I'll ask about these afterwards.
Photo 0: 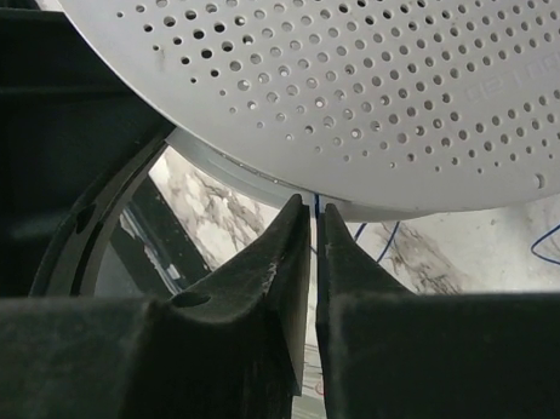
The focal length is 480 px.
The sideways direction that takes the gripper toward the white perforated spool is right.
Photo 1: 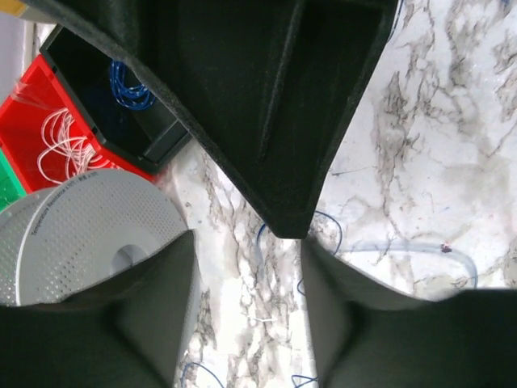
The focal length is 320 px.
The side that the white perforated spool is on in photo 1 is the left.
